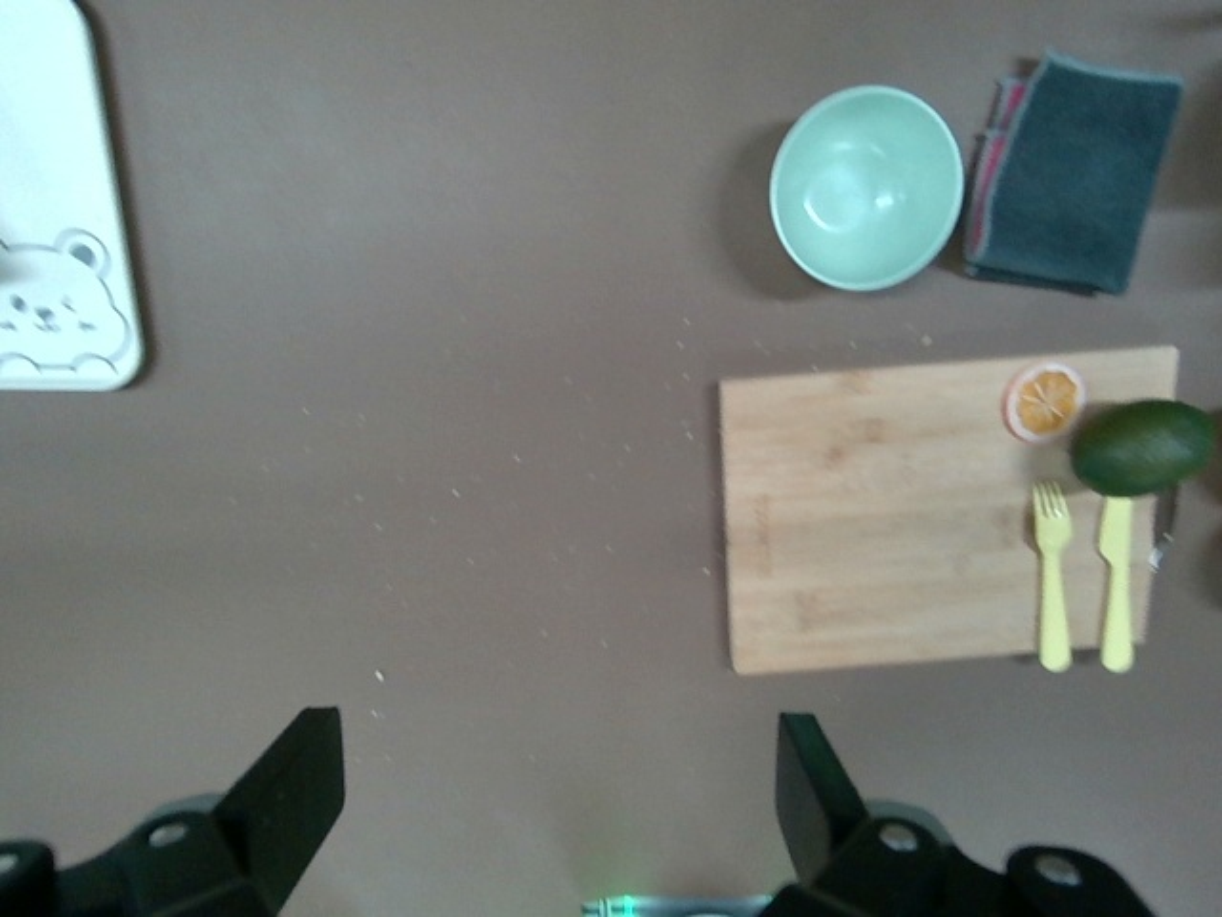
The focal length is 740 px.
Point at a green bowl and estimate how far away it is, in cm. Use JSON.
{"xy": [867, 170], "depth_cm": 48.8}
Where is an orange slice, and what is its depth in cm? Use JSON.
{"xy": [1045, 396], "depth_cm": 52.7}
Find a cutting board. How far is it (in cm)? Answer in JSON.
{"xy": [881, 545], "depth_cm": 56.1}
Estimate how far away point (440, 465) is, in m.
0.562
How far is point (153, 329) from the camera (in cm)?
53.5
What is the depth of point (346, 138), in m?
0.502
